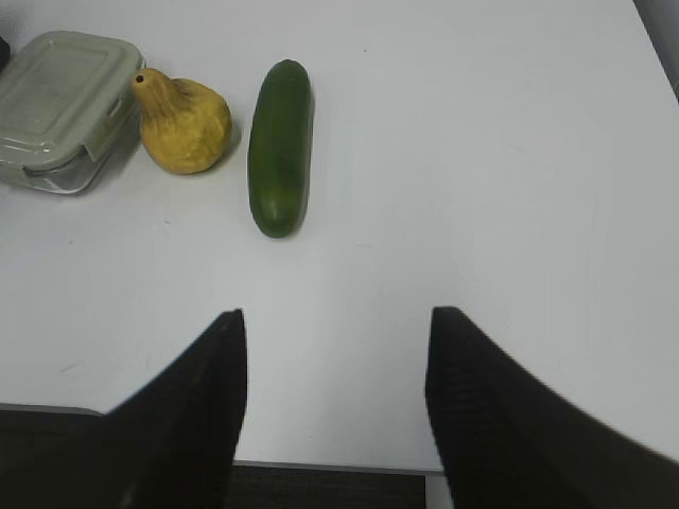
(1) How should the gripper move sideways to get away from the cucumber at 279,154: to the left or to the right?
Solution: right
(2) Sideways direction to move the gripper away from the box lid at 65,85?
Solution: right
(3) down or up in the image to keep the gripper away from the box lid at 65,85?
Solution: down
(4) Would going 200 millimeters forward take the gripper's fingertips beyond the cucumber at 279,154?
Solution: no
